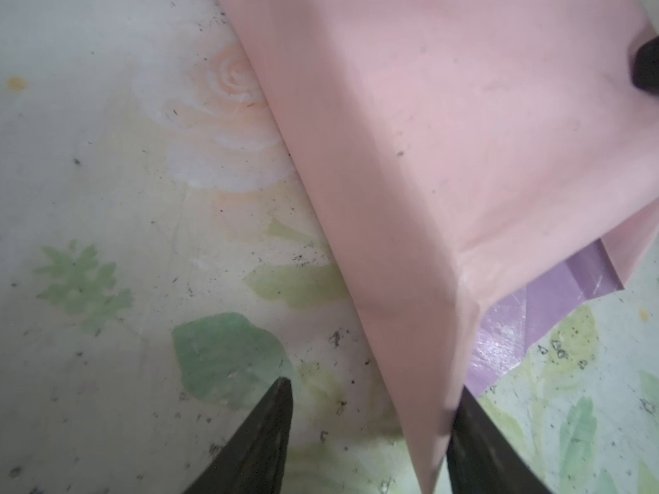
how far left or right do the fingers have to go to be in line with the creased pink-and-lilac paper sheet @ column 483, row 150
A) 2.8 cm to the right
B) 2.8 cm to the left
A)
What forward distance along the gripper's pointing direction separates the fingertips from the creased pink-and-lilac paper sheet @ column 483, row 150?
0.7 cm
In the image seen by the wrist camera, must the arm shift upward or downward to aim at the creased pink-and-lilac paper sheet @ column 483, row 150?
A) up
B) down
A)
